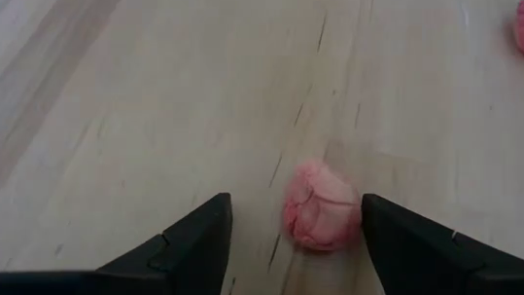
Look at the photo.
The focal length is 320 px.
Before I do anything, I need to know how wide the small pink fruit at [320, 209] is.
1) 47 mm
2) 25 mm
2
